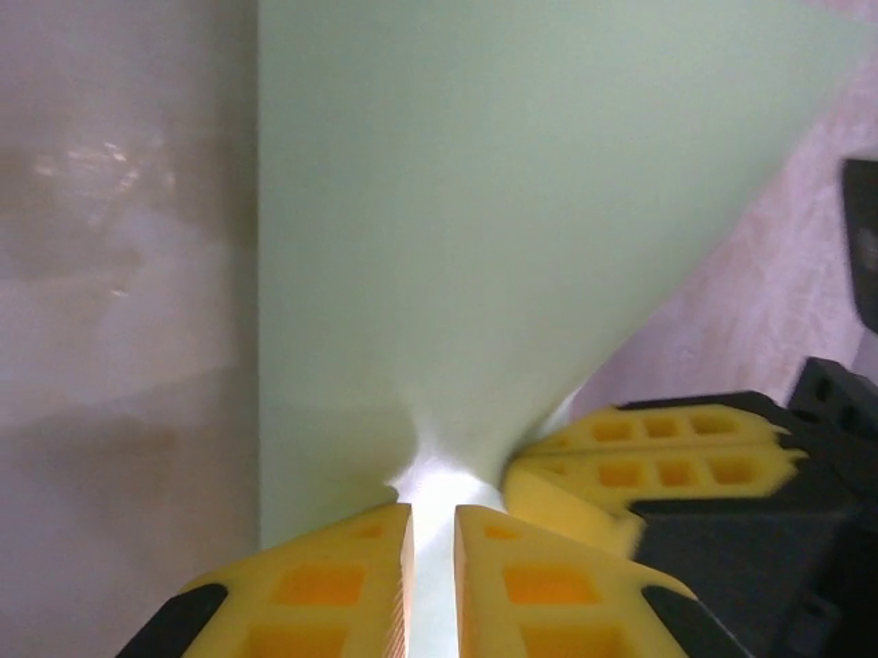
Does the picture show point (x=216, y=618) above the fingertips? no
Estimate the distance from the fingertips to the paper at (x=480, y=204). 60 millimeters
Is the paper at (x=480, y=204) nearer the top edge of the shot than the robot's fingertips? yes
